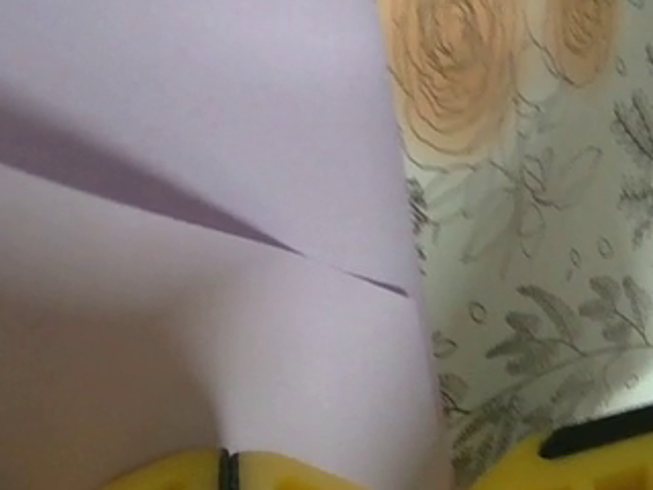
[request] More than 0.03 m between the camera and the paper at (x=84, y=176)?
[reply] Yes.
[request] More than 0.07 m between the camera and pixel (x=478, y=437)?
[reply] Yes.
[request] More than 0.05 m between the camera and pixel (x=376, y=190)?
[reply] Yes.
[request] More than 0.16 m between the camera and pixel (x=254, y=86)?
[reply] No.
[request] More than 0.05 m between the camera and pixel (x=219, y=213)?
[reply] Yes.
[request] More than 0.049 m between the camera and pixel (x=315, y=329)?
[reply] Yes.
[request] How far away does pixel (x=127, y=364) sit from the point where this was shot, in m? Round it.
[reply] 0.08 m.
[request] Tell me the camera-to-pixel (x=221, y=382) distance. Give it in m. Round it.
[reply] 0.09 m.
